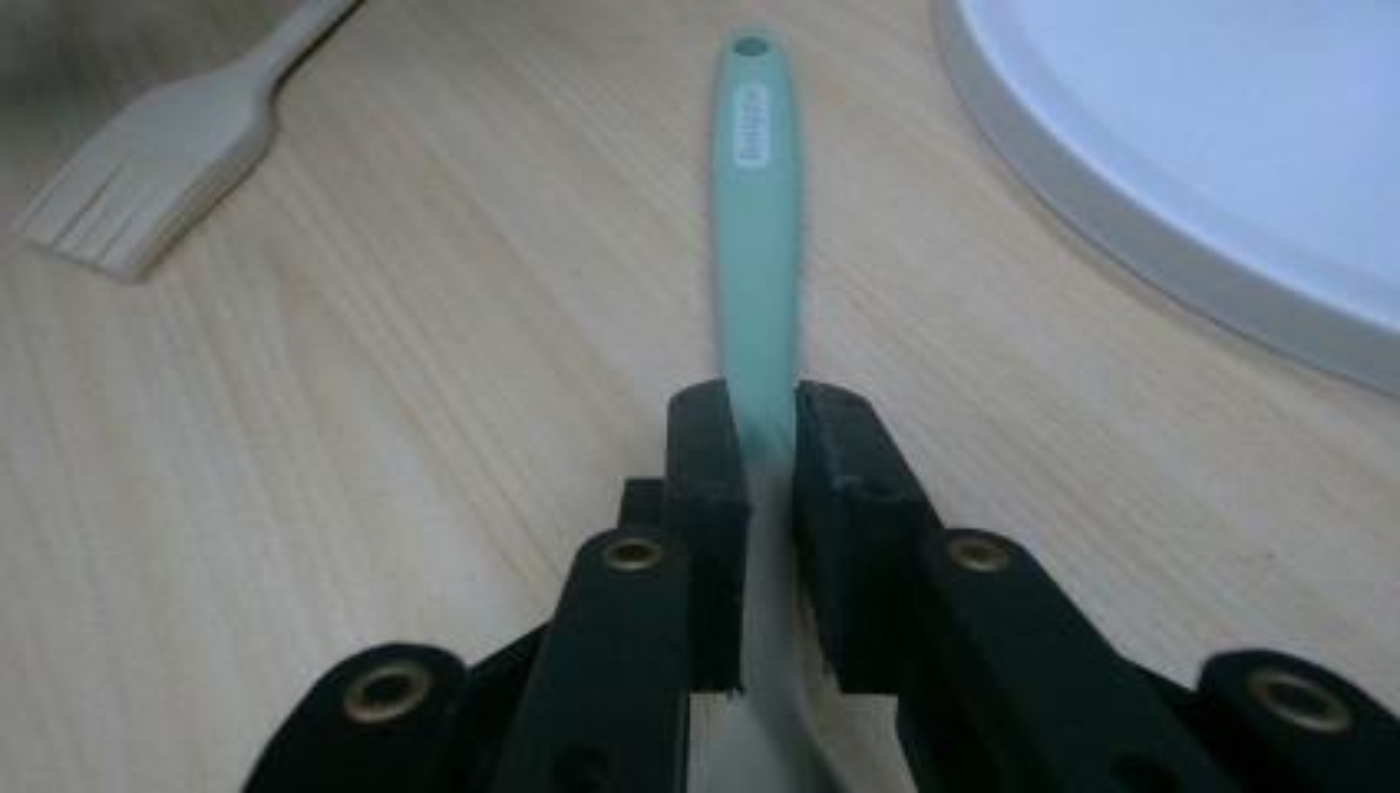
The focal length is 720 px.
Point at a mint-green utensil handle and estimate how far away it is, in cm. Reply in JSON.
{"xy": [751, 123], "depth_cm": 13.3}
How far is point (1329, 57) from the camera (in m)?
0.14
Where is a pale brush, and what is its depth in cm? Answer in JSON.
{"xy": [183, 143], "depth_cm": 15.1}
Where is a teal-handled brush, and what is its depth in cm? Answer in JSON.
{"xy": [761, 751], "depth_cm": 8.1}
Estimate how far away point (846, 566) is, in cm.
7.3
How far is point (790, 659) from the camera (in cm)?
8.5
